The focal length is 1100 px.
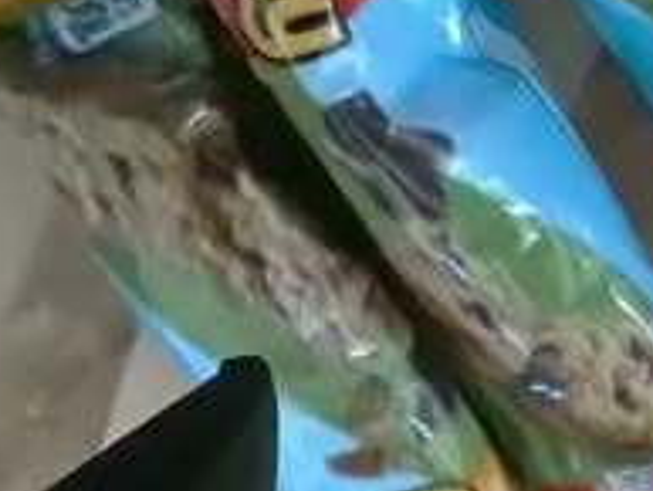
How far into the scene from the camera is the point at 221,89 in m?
0.120

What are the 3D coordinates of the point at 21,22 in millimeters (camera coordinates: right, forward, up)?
(-33, 123, 24)

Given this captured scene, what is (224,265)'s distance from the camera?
0.409 ft

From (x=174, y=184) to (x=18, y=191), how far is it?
3.4cm

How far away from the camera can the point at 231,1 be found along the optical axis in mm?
112

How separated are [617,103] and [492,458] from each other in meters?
0.048

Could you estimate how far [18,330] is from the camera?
15.3cm

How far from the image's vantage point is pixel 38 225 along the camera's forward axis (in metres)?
0.148

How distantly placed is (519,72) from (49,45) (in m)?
0.051

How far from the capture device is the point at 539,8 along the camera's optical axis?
134 millimetres

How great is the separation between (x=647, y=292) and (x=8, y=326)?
0.279 feet

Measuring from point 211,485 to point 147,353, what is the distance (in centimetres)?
7.3

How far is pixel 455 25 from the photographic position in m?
0.112

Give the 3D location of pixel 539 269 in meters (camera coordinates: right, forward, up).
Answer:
(0.023, 0.118, -0.002)

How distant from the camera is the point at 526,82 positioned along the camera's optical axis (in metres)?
0.116

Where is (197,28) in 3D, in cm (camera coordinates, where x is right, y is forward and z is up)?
(-1.4, 12.0, 2.3)

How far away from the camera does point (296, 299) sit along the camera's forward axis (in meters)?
0.126

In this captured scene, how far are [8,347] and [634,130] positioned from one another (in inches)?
3.48
